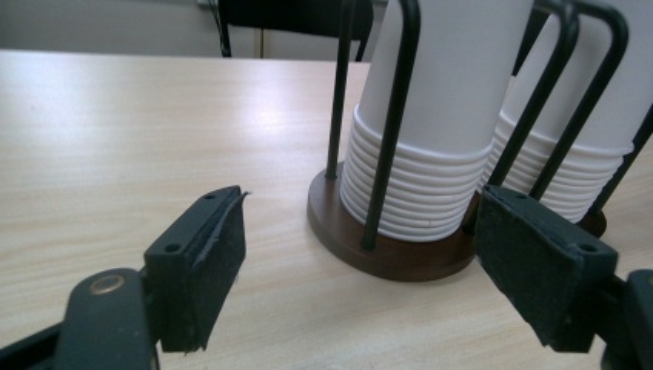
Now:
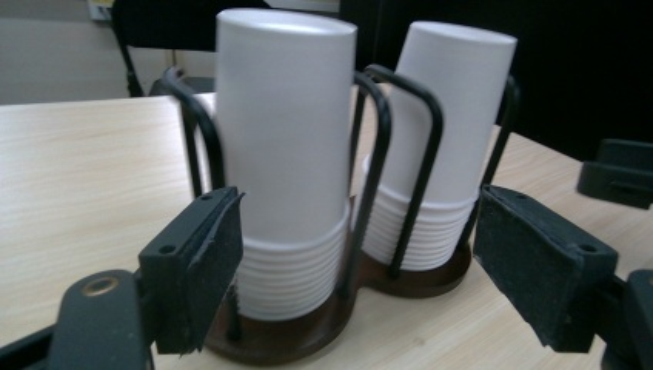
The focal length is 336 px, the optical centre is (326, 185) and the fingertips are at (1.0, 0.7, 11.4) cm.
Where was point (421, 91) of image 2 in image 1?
[606, 9]
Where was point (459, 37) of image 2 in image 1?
out of view
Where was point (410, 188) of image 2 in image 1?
[561, 128]
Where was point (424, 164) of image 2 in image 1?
[587, 96]
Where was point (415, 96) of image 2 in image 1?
[596, 18]
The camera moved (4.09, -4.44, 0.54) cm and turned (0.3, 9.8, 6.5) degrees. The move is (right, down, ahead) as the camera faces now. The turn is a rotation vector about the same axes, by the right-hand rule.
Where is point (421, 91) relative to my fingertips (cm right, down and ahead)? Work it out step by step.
Same point in image 1: (606, 9)
Lens distortion: small
Without the rotation = (606, 9) rotated by (-0.3, -9.8, -6.5) degrees = (501, 6)
Shift in y = 6 - 91 = -85 px
Pixels from centre = 6 - 185 = -179 px
Depth = (focal length * move down - pixels from centre * move ahead) / shift = (336 * (-4.44) - (-179) * 0.54) / (-85) = (-1491.84 - (-96.66)) / (-85) = -1395.18 / (-85) = 16.4 cm
Right of the camera = (x - centre x) * depth / focal length = (421 - 326) * 16.4 / 336 = 4.6 cm
Down from the camera = (y - centre y) * depth / focal length = (91 - 185) * 16.4 / 336 = -4.6 cm
From the fingertips = (right, down, depth) - fingertips = (4.6, -4.6, 16.4) - (1.0, 0.7, 11.4) = (3.6, -5.3, 5.0) cm
Between the fingers? no
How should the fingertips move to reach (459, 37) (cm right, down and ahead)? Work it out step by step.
Same point in image 1: out of view, so can't triangulate
Depth by eye: about 15.4 cm
Right of the camera = (x - centre x) * depth / focal length = (459 - 326) * 15.4 / 336 = 6.1 cm
Down from the camera = (y - centre y) * depth / focal length = (37 - 185) * 15.4 / 336 = -6.8 cm
From the fingertips = (right, down, depth) - fingertips = (6.1, -6.8, 15.4) - (1.0, 0.7, 11.4) = (5.1, -7.5, 4.0) cm
Between the fingers? no
